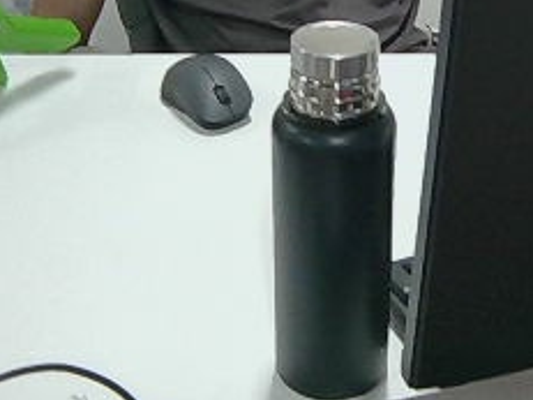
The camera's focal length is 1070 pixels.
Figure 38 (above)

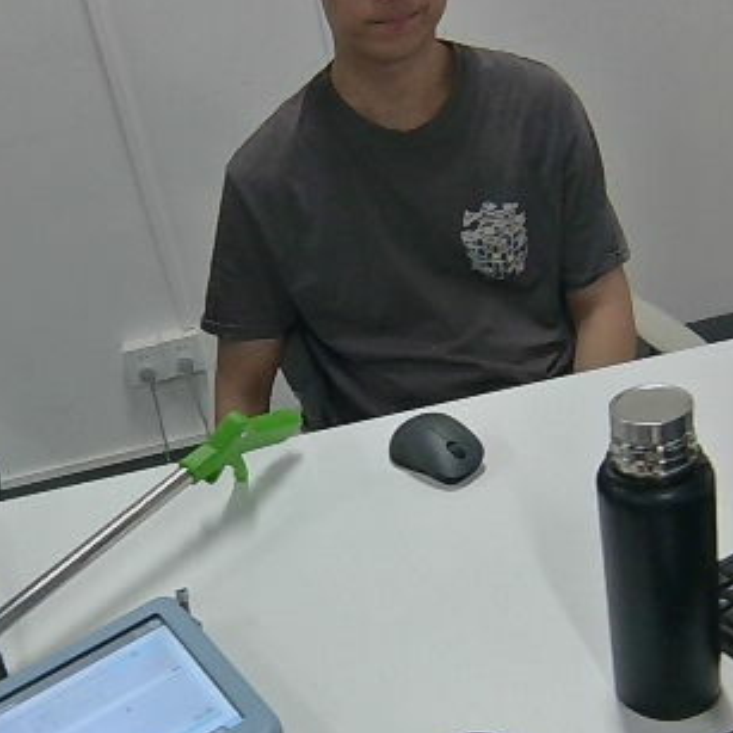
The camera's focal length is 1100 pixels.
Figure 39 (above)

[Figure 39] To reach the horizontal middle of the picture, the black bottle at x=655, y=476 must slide left.
